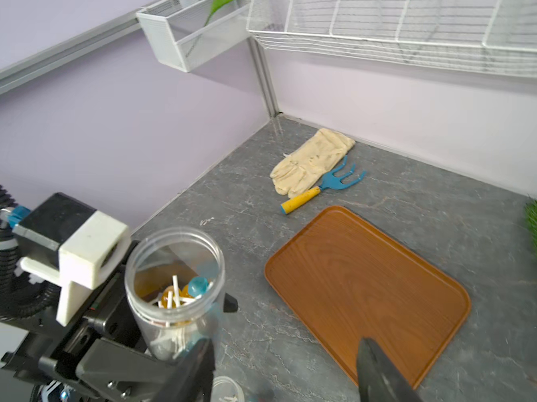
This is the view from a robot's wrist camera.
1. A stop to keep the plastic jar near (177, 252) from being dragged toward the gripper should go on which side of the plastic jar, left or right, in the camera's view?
right
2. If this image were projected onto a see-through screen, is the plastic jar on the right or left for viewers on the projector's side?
left
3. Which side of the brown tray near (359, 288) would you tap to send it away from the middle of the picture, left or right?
left
